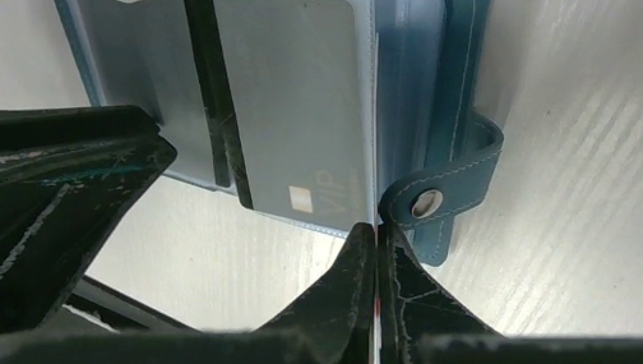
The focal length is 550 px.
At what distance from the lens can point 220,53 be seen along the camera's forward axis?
0.184 m

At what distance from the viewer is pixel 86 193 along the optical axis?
191 millimetres

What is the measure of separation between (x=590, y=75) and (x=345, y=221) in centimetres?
9.7

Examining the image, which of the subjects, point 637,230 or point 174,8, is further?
point 174,8

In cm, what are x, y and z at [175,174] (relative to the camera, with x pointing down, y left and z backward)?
(-0.3, 6.0, -23.9)

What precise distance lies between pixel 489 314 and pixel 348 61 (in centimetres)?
11.4

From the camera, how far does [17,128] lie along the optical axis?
7.52 inches

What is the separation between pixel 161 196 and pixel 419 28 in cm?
15.8

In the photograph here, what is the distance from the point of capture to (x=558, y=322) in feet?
0.641

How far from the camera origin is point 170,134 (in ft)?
0.728

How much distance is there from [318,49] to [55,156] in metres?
0.088

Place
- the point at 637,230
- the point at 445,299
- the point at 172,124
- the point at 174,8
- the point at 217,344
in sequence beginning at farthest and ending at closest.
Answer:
the point at 172,124 > the point at 174,8 > the point at 637,230 > the point at 445,299 > the point at 217,344

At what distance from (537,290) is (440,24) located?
104mm

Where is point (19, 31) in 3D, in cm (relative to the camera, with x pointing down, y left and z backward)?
(-6.3, 12.5, -24.3)

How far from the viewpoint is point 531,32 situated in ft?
0.472

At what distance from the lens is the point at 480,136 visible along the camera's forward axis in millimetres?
166

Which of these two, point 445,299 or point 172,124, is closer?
point 445,299

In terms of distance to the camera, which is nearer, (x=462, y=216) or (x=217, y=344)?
(x=217, y=344)

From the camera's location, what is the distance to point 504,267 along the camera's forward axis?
193 mm

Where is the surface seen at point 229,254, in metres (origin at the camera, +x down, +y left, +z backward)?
(0.034, 0.042, -0.266)

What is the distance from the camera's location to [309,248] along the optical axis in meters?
0.237

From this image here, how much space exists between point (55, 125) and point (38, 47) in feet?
0.216

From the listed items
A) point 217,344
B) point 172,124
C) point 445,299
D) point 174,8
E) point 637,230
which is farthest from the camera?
point 172,124
